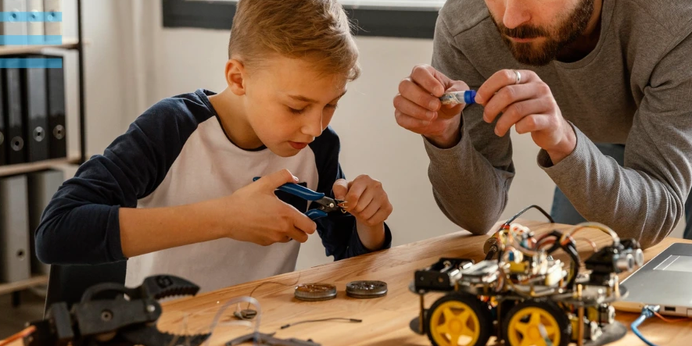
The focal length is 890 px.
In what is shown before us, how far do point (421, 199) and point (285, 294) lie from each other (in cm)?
176

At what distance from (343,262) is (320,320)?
303 mm

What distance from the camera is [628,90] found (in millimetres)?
1595

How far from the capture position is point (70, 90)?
3388 millimetres

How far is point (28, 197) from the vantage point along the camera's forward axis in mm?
3061

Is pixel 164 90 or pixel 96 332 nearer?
pixel 96 332

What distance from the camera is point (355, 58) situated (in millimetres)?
1475

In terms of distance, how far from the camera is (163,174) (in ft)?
4.89

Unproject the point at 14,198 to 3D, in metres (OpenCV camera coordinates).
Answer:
(-1.08, 0.08, 2.97)

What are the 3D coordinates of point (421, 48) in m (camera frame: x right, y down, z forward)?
(0.24, -0.40, 2.84)

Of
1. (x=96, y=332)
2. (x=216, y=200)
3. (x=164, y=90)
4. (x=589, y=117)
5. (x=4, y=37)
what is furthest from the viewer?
(x=164, y=90)

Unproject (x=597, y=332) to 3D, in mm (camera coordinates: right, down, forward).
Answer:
(268, 170, 946)

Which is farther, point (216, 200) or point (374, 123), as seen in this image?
point (374, 123)

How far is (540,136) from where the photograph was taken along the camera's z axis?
1264 mm

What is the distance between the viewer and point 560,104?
1.70m

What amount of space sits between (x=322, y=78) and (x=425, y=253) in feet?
1.06

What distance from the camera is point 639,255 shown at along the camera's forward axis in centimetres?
91

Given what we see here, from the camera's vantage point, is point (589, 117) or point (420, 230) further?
point (420, 230)

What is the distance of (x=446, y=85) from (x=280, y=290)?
15.9 inches

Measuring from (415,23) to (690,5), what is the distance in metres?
1.49

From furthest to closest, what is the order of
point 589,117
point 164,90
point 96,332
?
point 164,90, point 589,117, point 96,332

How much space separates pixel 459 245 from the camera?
4.83ft

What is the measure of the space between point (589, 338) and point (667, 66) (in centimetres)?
66
